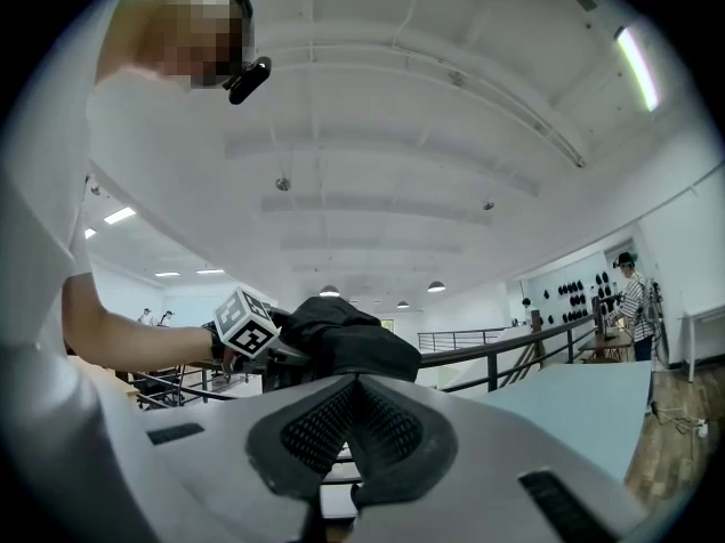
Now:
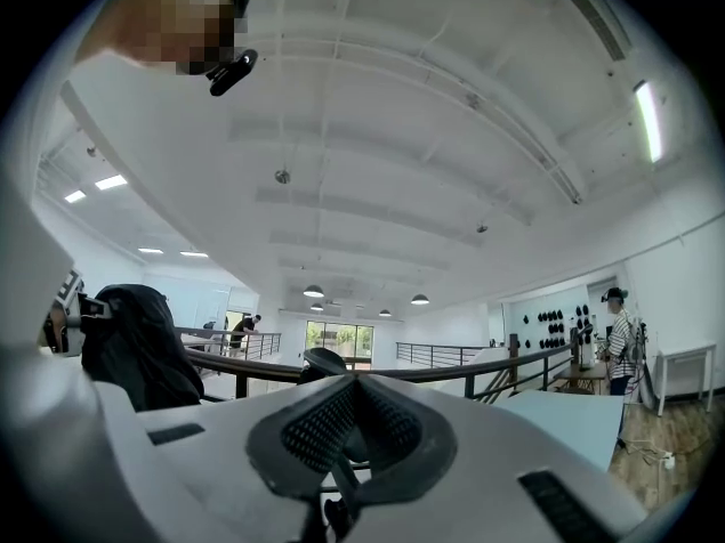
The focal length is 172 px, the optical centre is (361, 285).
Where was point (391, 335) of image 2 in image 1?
[411, 326]
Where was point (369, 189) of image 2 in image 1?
[369, 184]
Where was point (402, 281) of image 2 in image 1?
[416, 270]
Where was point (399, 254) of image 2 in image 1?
[409, 244]
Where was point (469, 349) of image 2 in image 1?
[492, 331]
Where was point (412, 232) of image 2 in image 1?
[419, 219]
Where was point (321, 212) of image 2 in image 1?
[326, 213]
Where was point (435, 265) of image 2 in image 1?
[447, 250]
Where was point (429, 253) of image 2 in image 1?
[439, 239]
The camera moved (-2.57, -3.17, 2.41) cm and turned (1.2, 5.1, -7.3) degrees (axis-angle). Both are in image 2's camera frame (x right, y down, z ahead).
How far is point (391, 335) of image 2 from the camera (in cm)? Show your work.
In image 1: (411, 326)
Lens distortion: small
Corrected for the turn = (411, 326) rotated by (-1.2, -5.1, 7.3) degrees = (389, 334)
Parallax in x = 389 - 391 = -2 px, too small to triangulate
Depth by eye ≈ 795.5 cm
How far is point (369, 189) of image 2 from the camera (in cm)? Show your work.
In image 1: (369, 184)
Lens distortion: too large to triangulate
Depth by eye ≈ 285.3 cm
